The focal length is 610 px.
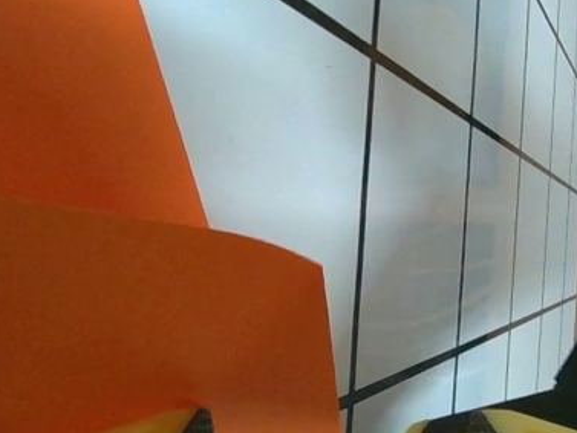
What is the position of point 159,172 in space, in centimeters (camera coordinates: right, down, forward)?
(-2.2, -0.8, 10.6)

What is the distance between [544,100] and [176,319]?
1.234 feet

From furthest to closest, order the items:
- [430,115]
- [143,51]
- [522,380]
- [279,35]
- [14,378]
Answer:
[522,380]
[430,115]
[279,35]
[143,51]
[14,378]

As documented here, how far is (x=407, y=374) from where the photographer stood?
0.210 meters

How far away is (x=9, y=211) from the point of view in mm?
74

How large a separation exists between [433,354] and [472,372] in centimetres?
5.7

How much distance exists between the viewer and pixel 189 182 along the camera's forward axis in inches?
4.39

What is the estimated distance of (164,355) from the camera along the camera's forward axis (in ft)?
0.279

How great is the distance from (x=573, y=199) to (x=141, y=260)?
527 mm

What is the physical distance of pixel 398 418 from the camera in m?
0.205

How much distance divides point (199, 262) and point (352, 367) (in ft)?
0.340

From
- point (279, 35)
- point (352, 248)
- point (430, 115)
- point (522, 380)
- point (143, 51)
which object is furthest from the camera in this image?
point (522, 380)

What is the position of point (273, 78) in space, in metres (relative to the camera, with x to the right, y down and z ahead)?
(-0.003, -0.030, 0.134)

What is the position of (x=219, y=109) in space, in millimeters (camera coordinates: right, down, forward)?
(-13, -21, 120)

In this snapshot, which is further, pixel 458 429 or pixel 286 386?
pixel 458 429

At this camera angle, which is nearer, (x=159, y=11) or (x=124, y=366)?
(x=124, y=366)

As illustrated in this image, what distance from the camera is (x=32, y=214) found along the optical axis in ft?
0.247

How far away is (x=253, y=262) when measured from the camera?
8.4 cm

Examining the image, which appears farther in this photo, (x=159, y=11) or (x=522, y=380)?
(x=522, y=380)

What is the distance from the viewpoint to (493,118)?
11.36 inches

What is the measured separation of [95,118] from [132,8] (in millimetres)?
20

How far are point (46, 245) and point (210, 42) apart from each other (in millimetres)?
56

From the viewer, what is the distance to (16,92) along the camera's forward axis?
8.4 cm
